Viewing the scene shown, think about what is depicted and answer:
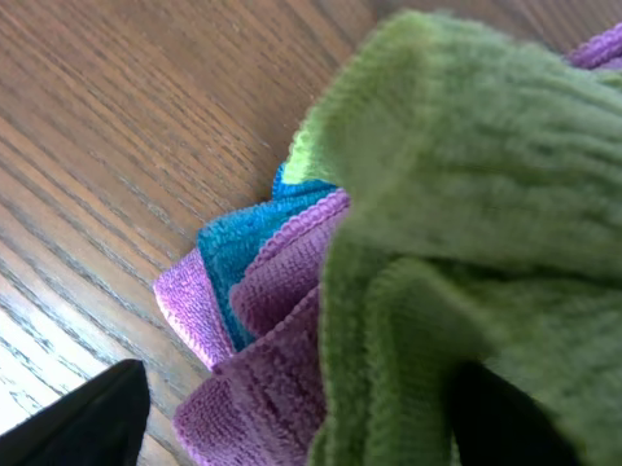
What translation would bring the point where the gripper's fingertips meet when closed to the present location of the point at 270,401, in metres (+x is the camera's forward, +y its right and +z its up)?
(0.010, -0.006, -0.009)

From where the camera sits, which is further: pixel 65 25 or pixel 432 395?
pixel 65 25

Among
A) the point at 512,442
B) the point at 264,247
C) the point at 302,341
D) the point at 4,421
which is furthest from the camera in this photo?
the point at 4,421

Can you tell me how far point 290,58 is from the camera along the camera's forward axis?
0.186m

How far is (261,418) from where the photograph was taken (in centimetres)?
10.6

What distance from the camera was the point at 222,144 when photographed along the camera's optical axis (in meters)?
0.178

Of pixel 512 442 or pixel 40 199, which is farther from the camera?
pixel 40 199

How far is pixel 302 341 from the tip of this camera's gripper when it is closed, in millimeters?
12

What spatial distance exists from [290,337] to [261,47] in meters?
0.134

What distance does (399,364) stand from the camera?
0.082 meters

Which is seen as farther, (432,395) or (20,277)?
(20,277)

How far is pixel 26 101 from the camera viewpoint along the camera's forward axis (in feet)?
0.525

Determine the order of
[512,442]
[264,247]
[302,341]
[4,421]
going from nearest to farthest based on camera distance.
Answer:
1. [512,442]
2. [302,341]
3. [264,247]
4. [4,421]

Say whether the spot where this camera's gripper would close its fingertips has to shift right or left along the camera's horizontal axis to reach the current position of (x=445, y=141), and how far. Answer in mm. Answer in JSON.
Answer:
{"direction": "right", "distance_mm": 28}

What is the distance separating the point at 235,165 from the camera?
17.9cm

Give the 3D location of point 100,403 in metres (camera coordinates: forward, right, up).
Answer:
(0.073, -0.037, -0.030)

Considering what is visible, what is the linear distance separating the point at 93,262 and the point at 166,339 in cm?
4.3

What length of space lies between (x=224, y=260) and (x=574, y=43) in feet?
0.719

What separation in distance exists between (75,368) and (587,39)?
11.53 inches

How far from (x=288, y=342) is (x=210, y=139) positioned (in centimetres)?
10.5

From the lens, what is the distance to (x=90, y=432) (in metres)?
0.070

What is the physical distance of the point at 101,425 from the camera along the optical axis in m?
0.074

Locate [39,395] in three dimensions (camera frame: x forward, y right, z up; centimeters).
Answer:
(15.9, -10.6, -6.3)

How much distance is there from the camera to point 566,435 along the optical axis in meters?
0.062

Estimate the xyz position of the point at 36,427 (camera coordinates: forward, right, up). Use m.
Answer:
(0.061, -0.041, -0.029)

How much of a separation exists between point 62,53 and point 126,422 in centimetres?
15.0

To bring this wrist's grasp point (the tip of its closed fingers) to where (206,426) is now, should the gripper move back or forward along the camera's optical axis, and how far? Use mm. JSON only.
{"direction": "forward", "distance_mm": 18}
